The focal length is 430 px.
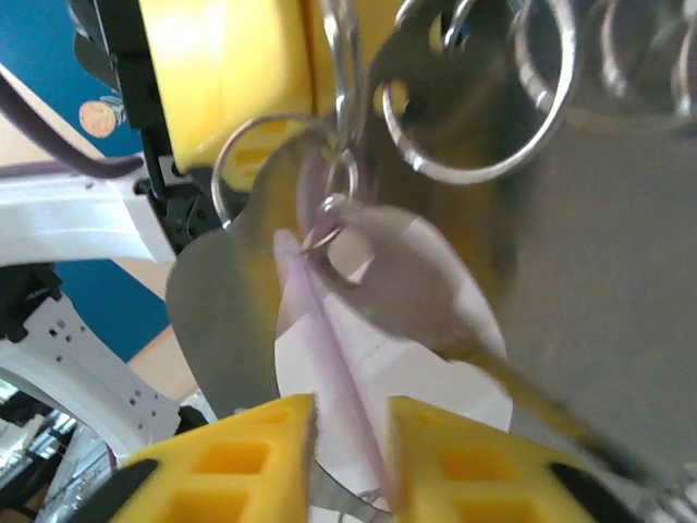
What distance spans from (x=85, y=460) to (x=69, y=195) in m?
0.884

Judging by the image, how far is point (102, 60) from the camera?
0.195 meters

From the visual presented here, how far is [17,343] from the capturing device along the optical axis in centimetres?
34.5

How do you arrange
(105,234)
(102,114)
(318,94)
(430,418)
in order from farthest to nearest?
(102,114), (105,234), (430,418), (318,94)

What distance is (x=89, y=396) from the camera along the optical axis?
0.403 metres

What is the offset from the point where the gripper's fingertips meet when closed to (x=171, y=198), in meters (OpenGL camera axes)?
(-0.091, 0.066, -0.124)

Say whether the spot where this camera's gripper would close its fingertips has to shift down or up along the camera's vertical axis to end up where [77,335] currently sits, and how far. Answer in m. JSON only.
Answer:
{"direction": "down", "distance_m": 0.034}

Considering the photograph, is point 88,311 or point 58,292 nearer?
point 58,292

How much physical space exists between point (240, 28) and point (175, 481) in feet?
0.200

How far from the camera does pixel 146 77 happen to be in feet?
0.389

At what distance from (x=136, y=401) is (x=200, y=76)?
46.3cm

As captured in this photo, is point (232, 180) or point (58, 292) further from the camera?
point (58, 292)

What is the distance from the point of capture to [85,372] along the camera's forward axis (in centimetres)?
39.7

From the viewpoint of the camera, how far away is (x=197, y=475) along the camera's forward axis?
0.061 metres

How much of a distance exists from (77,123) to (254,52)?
2.305ft

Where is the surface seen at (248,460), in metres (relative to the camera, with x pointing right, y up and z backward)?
(-0.017, -0.034, -0.073)

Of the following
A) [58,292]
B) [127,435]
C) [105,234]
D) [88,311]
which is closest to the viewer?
[105,234]

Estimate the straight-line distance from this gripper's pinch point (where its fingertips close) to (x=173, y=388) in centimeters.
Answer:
82.4

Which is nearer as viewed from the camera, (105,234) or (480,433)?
(480,433)

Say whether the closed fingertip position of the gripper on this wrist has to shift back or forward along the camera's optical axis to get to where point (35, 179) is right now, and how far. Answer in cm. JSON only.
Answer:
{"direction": "forward", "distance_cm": 16.2}

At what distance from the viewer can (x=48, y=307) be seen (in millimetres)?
366

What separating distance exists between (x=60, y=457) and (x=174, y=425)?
0.934m

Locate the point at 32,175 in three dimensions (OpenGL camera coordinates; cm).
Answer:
(-19.2, 5.2, -25.9)

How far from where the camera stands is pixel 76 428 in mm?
1069

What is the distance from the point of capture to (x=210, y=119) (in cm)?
6.4

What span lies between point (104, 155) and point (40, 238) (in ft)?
1.439

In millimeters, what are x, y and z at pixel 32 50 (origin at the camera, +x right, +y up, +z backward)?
(-425, 285, -574)
